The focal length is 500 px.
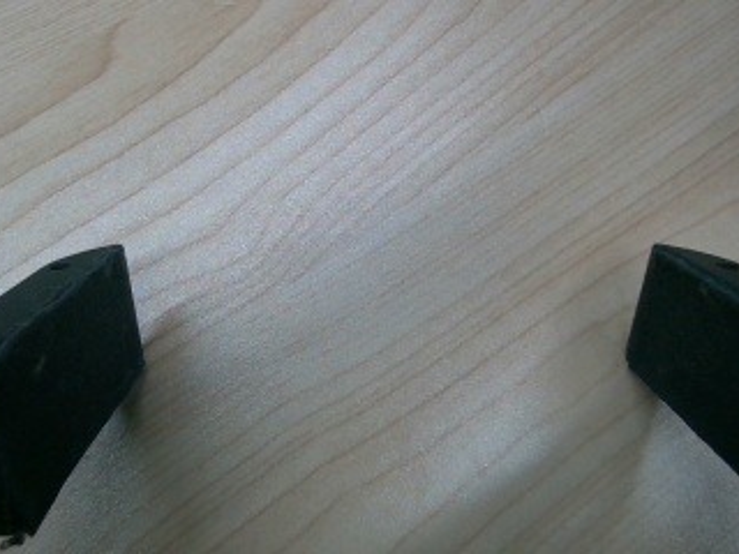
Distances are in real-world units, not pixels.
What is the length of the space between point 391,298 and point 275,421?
3.2cm

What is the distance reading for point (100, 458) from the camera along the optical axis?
8.6 centimetres

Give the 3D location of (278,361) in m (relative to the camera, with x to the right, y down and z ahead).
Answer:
(-0.017, 0.016, 0.094)

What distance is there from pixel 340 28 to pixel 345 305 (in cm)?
7.5

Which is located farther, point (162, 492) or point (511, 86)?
point (511, 86)

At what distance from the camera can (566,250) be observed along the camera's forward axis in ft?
0.35

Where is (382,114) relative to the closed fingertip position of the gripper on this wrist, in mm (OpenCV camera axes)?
(-2, -40, 5)

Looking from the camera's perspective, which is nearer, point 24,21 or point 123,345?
point 123,345

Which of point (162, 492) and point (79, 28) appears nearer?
point (162, 492)

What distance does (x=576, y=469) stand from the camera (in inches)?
3.51

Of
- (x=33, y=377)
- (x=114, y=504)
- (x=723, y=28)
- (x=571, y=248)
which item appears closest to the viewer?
(x=33, y=377)

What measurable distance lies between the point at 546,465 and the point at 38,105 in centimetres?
13.4

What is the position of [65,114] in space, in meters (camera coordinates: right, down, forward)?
(-0.071, -0.038, 0.114)

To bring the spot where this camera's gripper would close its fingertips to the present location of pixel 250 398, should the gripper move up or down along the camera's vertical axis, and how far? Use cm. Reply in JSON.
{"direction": "down", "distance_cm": 2.0}

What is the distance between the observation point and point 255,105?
0.12 meters

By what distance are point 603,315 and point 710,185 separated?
42 millimetres

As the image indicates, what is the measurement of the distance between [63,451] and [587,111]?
0.12m

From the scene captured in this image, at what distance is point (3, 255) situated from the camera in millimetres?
100

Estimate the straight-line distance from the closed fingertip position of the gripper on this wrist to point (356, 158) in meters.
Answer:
0.03

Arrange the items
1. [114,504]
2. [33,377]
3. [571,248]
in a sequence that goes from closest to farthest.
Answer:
[33,377]
[114,504]
[571,248]

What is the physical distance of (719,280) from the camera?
70 millimetres

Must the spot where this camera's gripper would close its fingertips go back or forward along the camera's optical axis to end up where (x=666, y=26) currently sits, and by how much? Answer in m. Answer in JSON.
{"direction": "forward", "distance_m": 0.020}

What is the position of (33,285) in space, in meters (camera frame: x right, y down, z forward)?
(-0.047, 0.001, 0.068)

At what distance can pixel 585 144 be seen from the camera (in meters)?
0.12

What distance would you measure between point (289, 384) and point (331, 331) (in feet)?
0.04

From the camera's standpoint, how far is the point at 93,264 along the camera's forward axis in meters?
0.07

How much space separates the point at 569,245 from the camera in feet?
0.35
